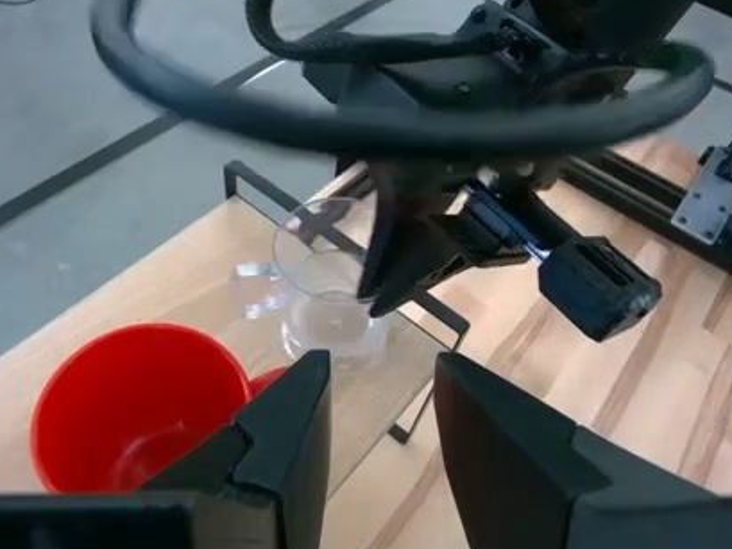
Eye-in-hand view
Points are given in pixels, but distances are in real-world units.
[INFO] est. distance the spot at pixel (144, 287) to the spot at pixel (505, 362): 34.1 centimetres
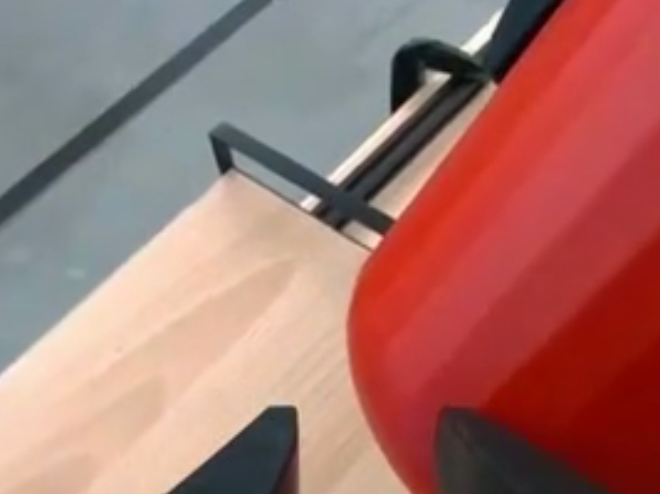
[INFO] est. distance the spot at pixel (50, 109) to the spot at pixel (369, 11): 81.6 centimetres
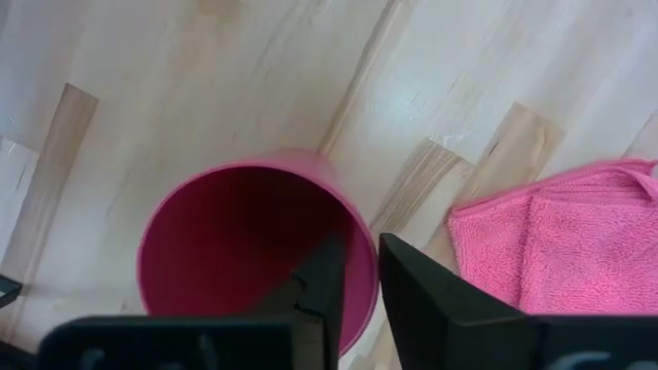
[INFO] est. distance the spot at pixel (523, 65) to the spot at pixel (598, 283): 15.6 centimetres
